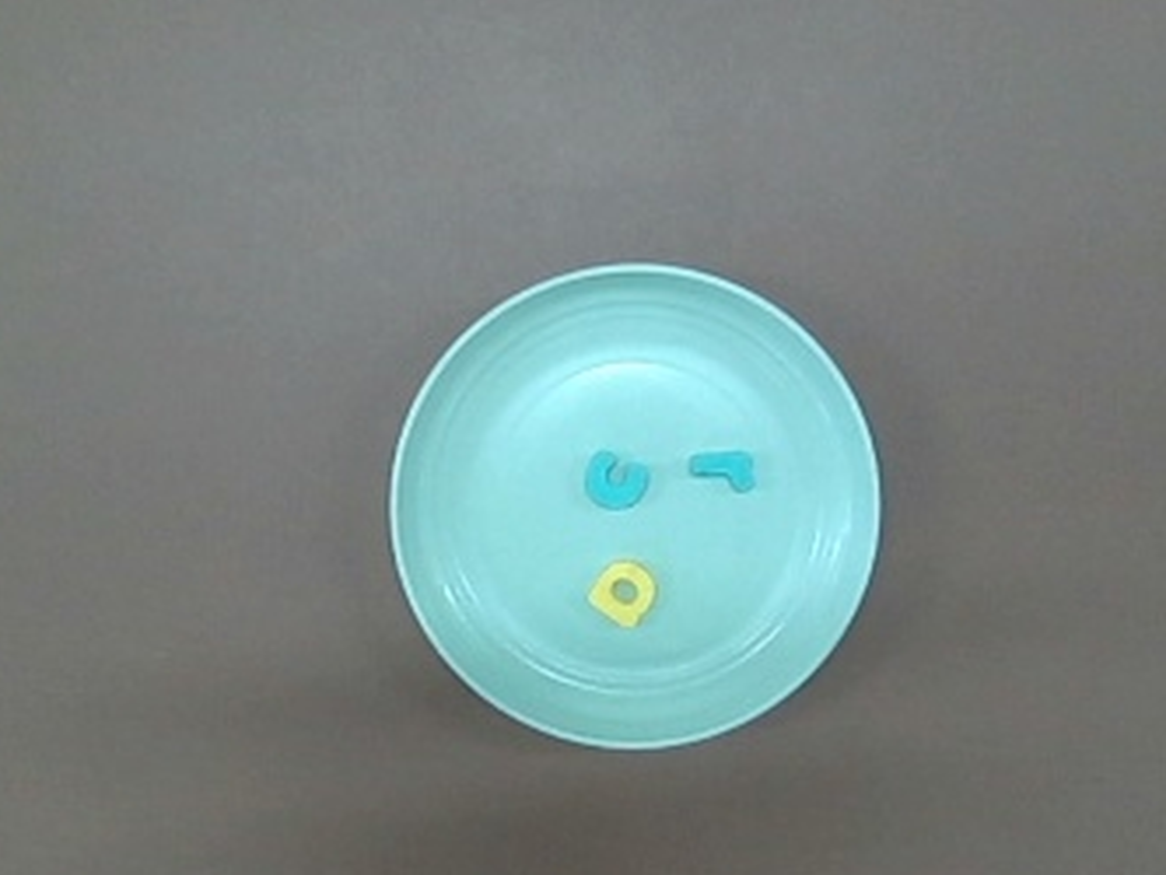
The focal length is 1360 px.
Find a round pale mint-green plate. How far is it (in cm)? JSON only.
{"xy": [639, 414], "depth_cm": 56.3}
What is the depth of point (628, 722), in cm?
56.8
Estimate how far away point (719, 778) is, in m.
0.591
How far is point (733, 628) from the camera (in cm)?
57.4
